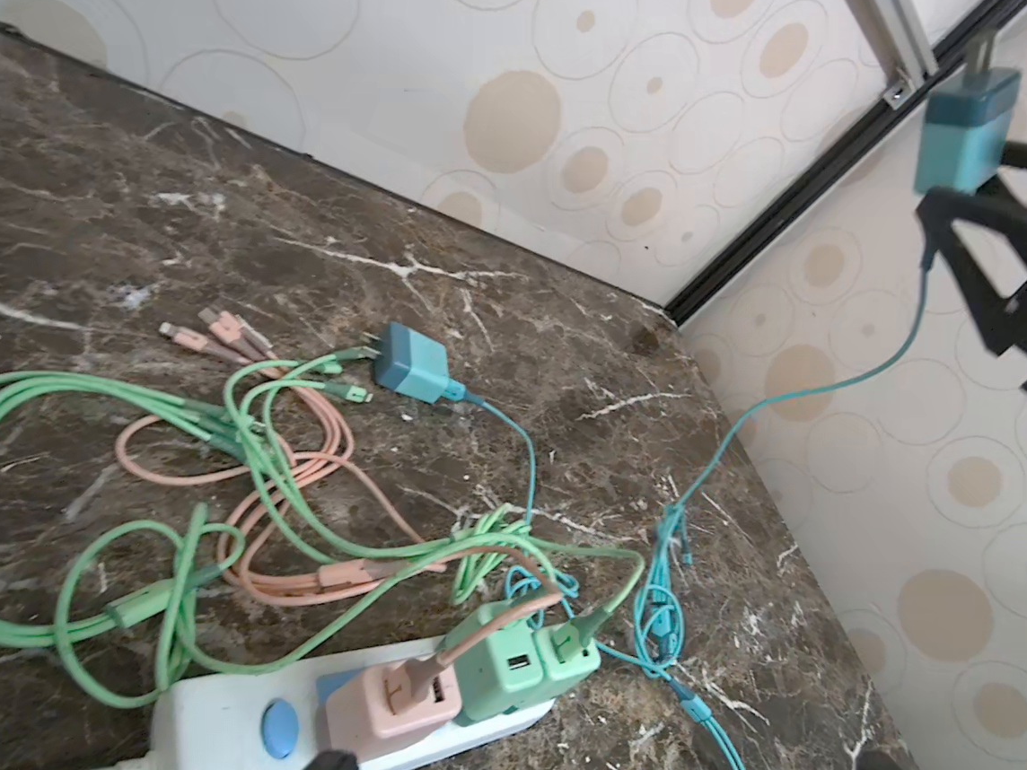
If someone blew on the teal plug at x=970, y=105 from the side facing away from the middle of the photo, which way would it drift in the image, right or left?
A) left
B) right

A

In a frame centered on the teal plug at x=970, y=105 with image x pointing right, is the x coordinate of the pink plug at x=402, y=699 negative or positive?
A) positive
B) negative

B

